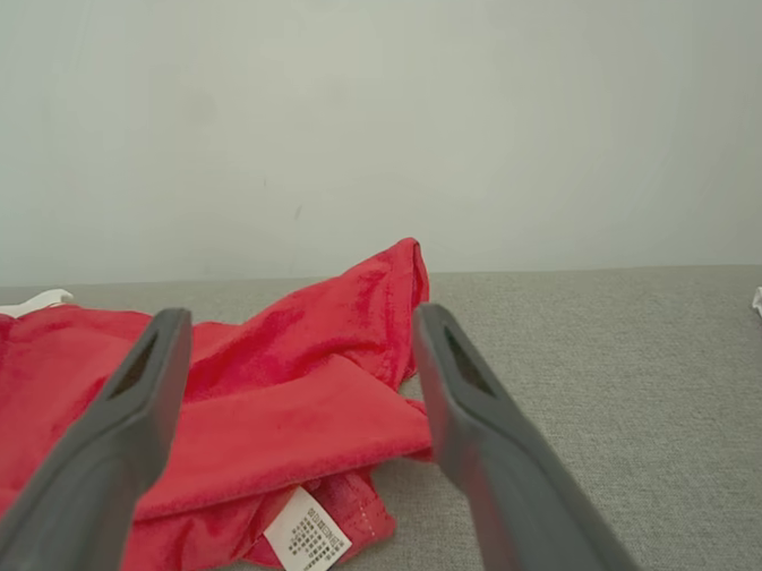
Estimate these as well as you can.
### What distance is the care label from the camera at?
21.6 centimeters

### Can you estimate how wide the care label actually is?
2.9 centimeters

